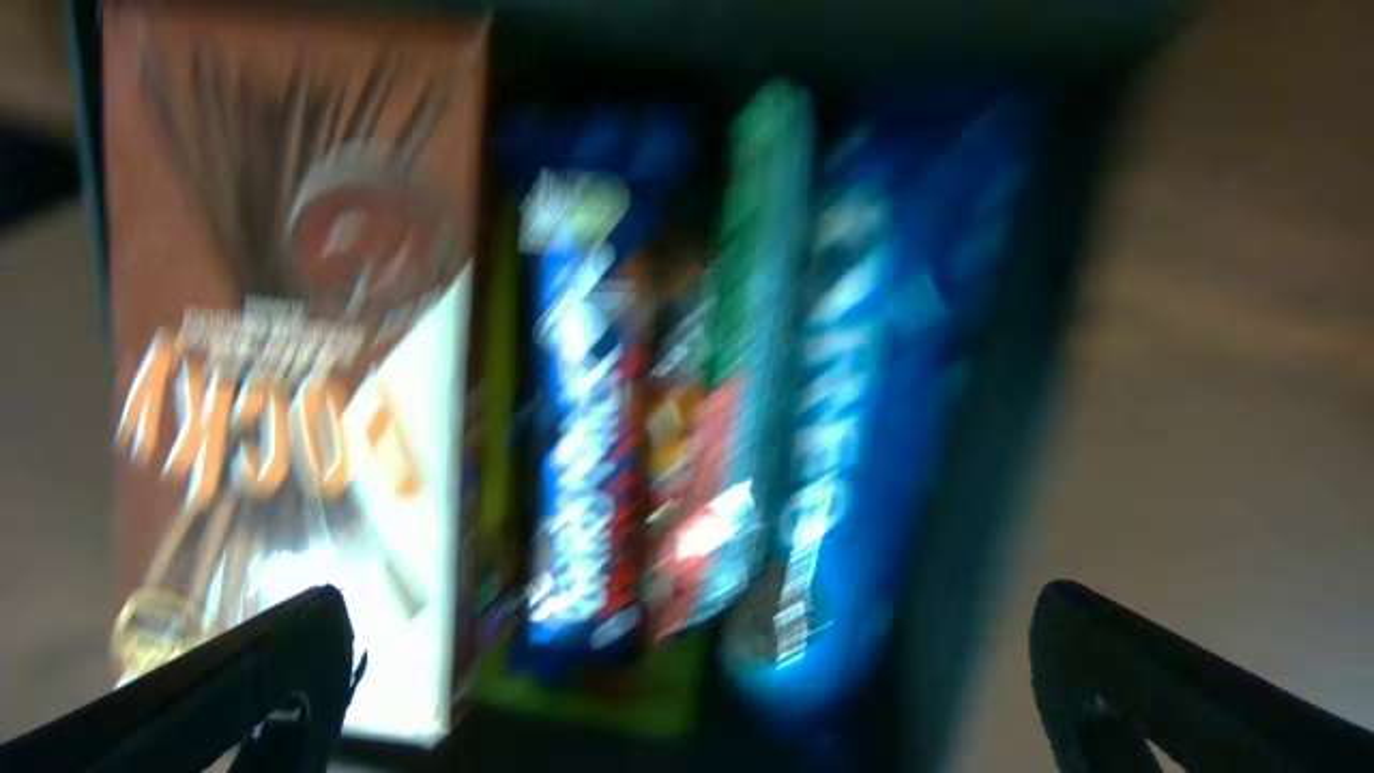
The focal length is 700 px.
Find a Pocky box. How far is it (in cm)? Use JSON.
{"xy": [293, 119], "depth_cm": 12.9}
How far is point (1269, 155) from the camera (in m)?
0.180
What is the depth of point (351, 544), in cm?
14.2
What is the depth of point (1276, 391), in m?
0.195
